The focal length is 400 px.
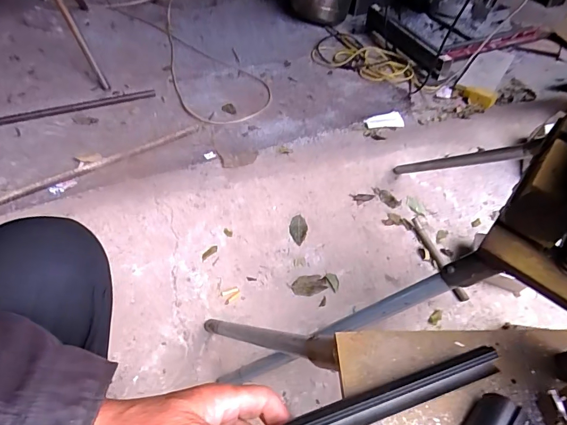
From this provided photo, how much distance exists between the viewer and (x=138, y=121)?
1.191 meters

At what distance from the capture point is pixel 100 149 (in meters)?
1.123

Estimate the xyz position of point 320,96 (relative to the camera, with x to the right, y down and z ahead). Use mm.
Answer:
(128, -399, 1370)

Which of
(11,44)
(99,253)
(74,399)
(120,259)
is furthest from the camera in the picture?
(11,44)

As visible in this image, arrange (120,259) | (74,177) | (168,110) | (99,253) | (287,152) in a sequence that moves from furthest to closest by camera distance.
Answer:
(168,110)
(287,152)
(74,177)
(120,259)
(99,253)

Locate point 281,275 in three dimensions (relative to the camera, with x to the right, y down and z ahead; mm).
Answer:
(-5, 135, 853)

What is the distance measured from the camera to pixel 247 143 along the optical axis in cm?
116.7

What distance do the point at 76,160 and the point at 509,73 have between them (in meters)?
1.603

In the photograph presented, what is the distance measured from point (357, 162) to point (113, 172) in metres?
0.638

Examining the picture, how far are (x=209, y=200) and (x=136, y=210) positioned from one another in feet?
0.534

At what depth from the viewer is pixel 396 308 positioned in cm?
50.7

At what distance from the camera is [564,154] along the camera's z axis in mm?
430

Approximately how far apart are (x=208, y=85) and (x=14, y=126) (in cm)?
58.4

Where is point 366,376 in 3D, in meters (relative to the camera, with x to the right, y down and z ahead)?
(0.074, 0.145, 0.353)

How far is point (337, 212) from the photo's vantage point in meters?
0.969

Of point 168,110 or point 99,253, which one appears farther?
point 168,110

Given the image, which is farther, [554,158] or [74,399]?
[554,158]

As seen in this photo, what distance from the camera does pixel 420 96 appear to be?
1411 mm

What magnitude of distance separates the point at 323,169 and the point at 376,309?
580mm

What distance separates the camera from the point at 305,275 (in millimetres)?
851

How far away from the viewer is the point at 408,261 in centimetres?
90.3

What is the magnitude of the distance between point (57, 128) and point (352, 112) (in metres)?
0.888

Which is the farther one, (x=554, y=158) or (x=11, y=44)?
(x=11, y=44)
